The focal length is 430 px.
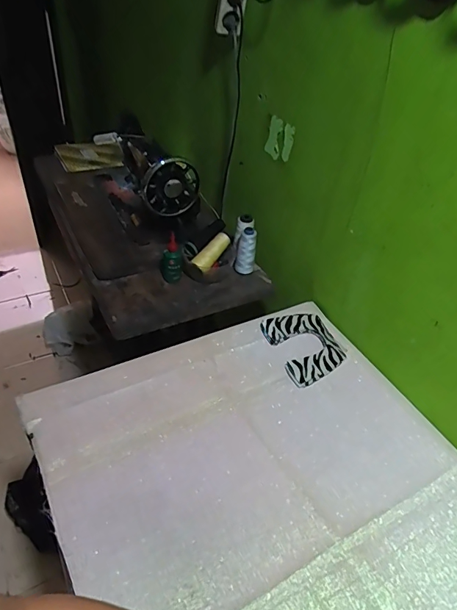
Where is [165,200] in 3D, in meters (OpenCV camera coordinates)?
(-0.145, -0.242, 0.996)

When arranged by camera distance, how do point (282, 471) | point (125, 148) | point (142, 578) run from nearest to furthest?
point (142, 578) < point (282, 471) < point (125, 148)

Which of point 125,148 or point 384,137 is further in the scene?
point 125,148

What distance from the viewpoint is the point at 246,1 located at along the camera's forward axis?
0.898 meters

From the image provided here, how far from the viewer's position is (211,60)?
118.8 centimetres

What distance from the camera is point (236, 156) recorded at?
1099mm

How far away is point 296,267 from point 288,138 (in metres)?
0.281

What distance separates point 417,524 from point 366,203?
1.699 ft

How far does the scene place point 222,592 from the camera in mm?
538

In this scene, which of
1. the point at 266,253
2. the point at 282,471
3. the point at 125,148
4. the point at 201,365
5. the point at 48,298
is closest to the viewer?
the point at 282,471

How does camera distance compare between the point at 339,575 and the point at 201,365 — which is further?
the point at 201,365

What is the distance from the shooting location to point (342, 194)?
2.734 ft

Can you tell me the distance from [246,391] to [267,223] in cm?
44.7

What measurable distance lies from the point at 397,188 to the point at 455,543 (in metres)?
0.530

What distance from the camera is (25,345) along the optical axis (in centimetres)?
177.9

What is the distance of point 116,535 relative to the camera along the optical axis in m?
0.577

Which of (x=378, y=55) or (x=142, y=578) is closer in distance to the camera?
(x=142, y=578)

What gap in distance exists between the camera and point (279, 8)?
82.7cm

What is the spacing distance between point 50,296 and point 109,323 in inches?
55.00

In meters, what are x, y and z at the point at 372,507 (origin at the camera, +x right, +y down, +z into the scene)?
(0.212, 0.298, 0.634)

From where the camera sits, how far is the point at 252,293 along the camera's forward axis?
1.005 meters

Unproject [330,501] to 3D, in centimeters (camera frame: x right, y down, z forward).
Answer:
(15.1, 29.0, 63.6)

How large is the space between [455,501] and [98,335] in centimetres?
136.9
